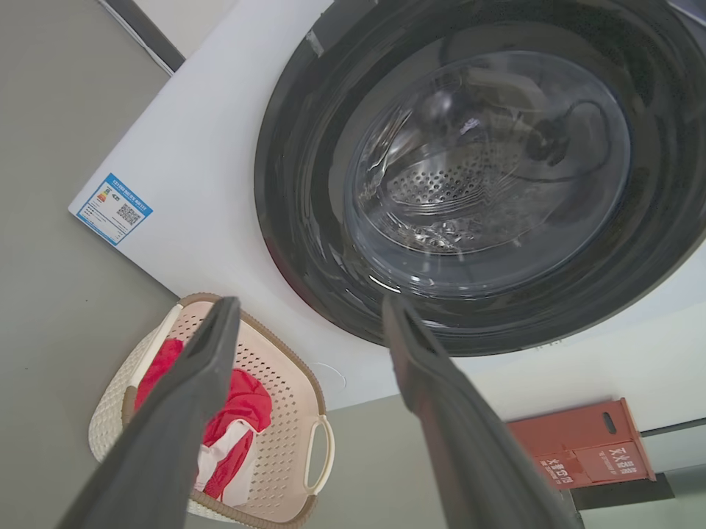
direct distance point (402, 184)–the red box located at (583, 448) = 55.3in
depth reading for the red box located at (583, 448) = 53.3in
viewer distance to point (365, 35) = 11.8in
point (573, 418) camera range = 56.8in
camera proximity point (150, 281) vs point (402, 184) = Point (402, 184)
range point (91, 139) to point (365, 35) = 20.2in
point (579, 440)-point (91, 139) closer to camera = Point (91, 139)
